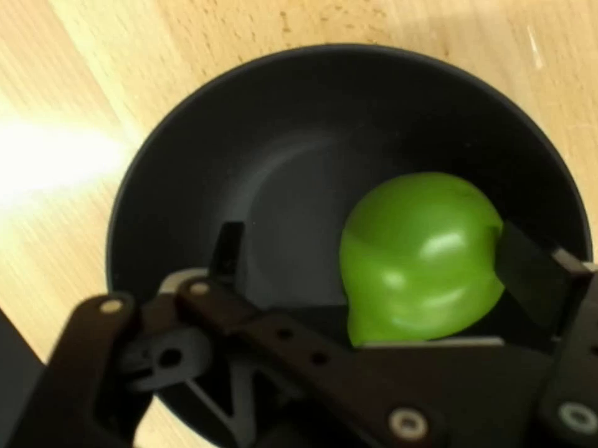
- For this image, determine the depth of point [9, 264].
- 248 mm
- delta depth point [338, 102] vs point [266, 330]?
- 95 mm
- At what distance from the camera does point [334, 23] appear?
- 194 mm
